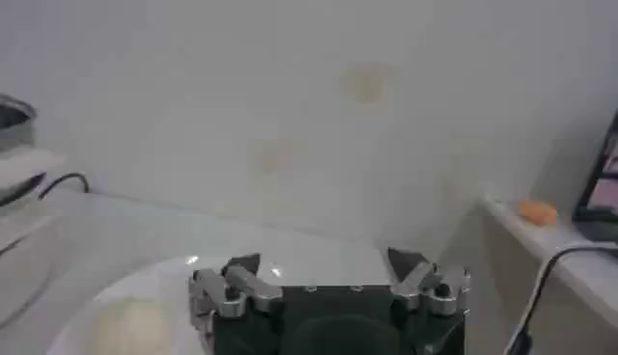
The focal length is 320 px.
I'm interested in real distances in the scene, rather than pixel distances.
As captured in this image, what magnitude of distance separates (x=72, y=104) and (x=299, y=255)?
0.530 m

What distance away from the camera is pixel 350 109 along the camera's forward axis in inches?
23.37

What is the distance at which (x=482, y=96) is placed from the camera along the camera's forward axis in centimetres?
58.6

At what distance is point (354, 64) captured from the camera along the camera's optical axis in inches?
22.28

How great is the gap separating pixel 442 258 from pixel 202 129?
579 mm

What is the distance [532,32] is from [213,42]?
562 millimetres

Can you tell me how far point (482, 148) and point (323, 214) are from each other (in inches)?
13.50

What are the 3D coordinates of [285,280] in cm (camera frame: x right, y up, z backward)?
(-4.2, -15.7, -50.5)

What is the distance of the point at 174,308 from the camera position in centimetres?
40.9

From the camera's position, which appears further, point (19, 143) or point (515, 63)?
point (515, 63)

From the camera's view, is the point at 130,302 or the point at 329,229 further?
the point at 329,229

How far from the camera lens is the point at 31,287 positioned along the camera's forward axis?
0.404 m

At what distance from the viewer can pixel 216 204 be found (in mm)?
656

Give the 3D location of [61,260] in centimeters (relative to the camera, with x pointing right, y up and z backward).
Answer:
(-37.6, -11.8, -46.7)

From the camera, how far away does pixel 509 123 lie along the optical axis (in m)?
0.603

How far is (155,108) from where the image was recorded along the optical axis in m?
0.606

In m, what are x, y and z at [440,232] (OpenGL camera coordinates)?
(0.279, -0.110, -0.678)

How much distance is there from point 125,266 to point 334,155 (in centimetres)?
40.5

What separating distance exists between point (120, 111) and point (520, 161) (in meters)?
0.801

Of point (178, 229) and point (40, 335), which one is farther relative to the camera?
point (178, 229)

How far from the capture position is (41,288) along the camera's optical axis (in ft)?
1.355
